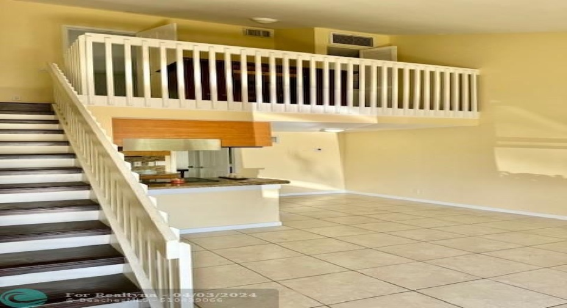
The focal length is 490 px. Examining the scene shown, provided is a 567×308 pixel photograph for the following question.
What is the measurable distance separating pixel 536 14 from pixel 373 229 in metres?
3.52

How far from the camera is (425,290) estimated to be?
3.87m

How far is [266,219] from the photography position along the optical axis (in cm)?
711

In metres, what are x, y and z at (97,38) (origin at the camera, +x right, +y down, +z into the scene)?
(-2.21, -1.37, 5.84)

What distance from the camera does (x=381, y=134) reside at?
10.9m

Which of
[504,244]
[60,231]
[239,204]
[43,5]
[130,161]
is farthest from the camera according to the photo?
[130,161]

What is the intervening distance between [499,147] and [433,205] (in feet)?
5.51

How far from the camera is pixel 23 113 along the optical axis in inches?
256

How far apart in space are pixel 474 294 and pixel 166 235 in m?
2.46

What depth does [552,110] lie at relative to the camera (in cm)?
762

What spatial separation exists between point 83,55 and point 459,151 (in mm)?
6648

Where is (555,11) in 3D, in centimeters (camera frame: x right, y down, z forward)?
(340, -178, 613)

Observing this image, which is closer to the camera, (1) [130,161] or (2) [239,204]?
(2) [239,204]

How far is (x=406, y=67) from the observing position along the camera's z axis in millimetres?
8242

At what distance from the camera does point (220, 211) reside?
22.3 ft

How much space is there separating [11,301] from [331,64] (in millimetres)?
6932

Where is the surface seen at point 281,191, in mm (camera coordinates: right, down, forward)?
(-35, 855, 11289)

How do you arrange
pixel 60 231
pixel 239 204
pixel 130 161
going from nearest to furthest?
pixel 60 231 < pixel 239 204 < pixel 130 161

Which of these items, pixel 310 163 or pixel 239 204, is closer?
pixel 239 204

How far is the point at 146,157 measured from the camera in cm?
1034

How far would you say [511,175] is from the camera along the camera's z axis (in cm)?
824

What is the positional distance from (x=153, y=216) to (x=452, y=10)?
5.44 metres
